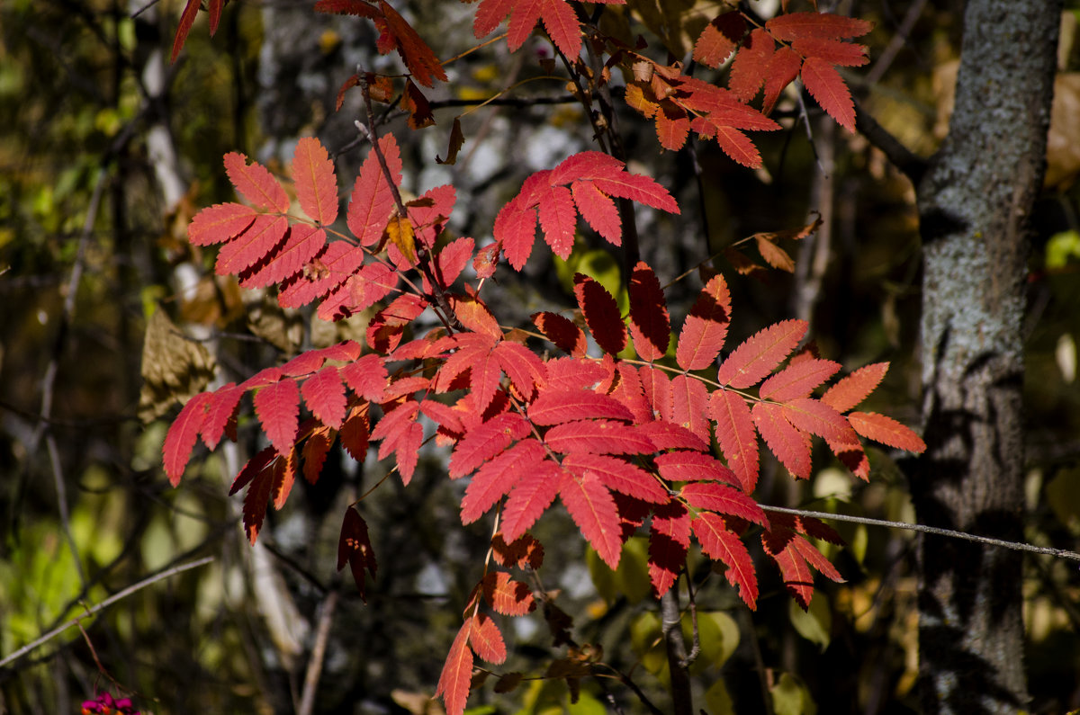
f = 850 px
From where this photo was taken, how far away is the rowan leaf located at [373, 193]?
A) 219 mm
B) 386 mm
B
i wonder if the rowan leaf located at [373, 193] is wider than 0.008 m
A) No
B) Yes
B
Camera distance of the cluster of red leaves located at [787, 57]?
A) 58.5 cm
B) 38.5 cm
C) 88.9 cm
B
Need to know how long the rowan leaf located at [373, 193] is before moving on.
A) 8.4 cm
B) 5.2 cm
B
